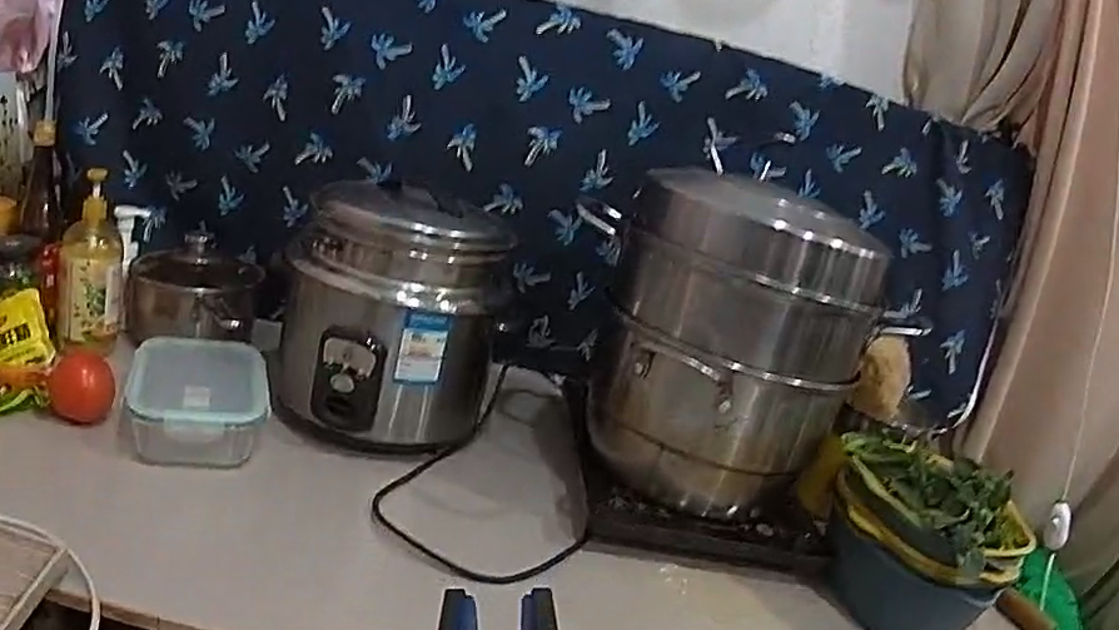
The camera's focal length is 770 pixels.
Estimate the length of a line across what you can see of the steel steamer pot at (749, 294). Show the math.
True size ≈ 28.3 cm
Opposite edges: (620, 250), (829, 430)
Apparent size = √((829 − 620)² + (430 − 250)²) = 276 px
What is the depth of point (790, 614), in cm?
72.0
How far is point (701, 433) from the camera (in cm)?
72.0
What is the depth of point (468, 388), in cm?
84.8
